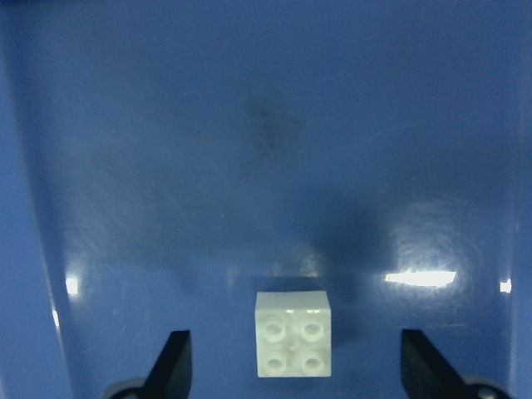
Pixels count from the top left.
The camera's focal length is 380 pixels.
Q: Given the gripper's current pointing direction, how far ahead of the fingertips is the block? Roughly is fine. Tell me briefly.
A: Roughly 13 mm.
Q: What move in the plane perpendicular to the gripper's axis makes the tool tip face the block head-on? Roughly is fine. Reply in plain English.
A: 1 mm to the left and 3 mm up, then it's aligned.
